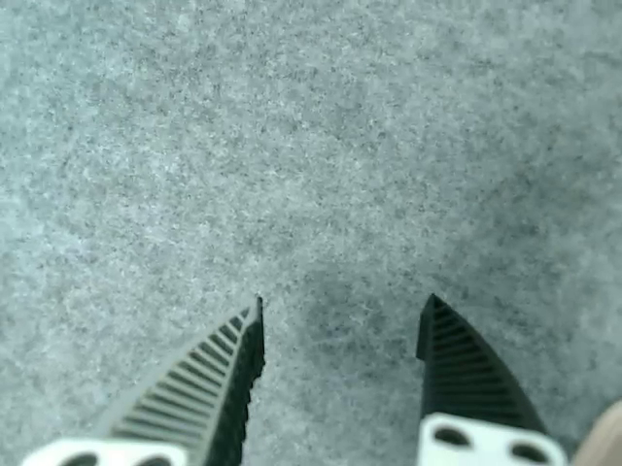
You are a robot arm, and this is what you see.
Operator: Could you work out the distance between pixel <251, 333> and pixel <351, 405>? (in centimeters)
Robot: 4.5
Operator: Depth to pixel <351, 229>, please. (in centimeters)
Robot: 12.8
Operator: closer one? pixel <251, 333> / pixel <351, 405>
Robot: pixel <251, 333>
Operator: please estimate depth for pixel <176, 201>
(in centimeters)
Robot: 13.0
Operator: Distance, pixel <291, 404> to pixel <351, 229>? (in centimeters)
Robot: 5.4
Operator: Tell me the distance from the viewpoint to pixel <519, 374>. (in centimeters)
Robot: 12.8
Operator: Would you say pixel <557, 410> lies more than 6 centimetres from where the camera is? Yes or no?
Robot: Yes
